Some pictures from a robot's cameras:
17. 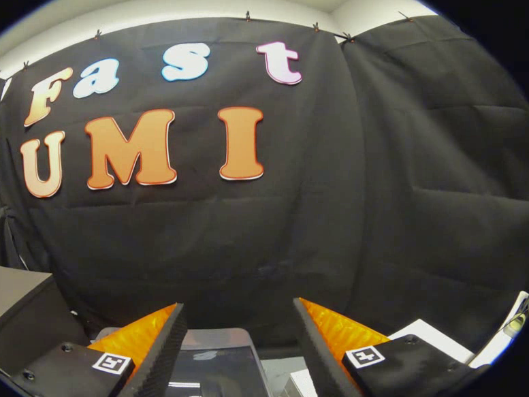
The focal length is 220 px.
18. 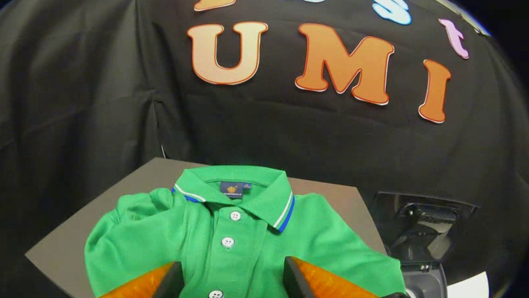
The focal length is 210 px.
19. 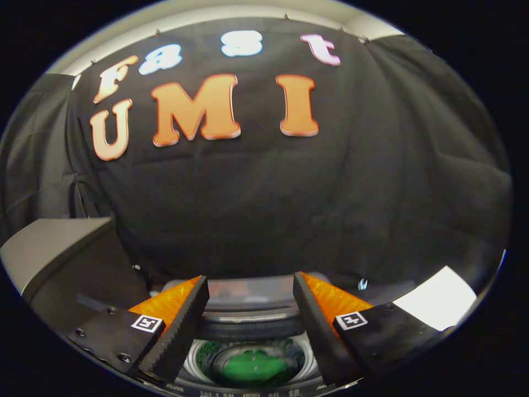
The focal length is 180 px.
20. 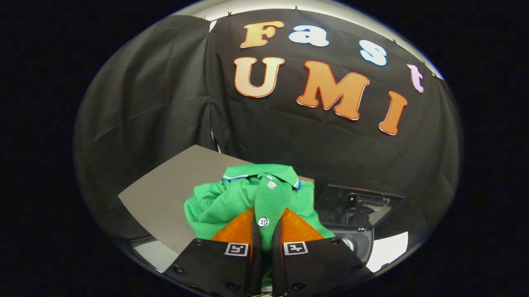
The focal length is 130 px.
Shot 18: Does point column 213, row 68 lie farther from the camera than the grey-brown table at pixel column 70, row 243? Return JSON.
{"value": true}
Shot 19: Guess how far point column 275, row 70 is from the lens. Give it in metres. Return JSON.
{"value_m": 0.604}
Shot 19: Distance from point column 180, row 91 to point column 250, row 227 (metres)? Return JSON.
{"value_m": 0.817}
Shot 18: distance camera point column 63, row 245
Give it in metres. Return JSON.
{"value_m": 0.159}
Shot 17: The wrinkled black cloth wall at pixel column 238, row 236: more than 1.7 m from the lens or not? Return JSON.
{"value": false}
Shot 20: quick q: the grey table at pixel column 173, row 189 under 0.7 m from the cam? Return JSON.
{"value": true}
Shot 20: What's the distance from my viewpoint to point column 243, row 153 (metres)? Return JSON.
{"value_m": 1.043}
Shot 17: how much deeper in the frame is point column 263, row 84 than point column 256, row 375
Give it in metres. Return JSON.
{"value_m": 0.528}
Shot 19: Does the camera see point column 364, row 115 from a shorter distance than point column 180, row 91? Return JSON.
{"value": false}
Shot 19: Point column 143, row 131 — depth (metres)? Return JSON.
{"value_m": 0.620}
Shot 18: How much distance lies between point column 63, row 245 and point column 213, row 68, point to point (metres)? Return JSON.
{"value_m": 0.829}
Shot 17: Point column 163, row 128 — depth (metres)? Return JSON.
{"value_m": 0.758}
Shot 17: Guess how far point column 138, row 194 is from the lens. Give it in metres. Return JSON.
{"value_m": 0.767}
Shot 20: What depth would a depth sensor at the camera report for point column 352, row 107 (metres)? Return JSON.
{"value_m": 0.630}
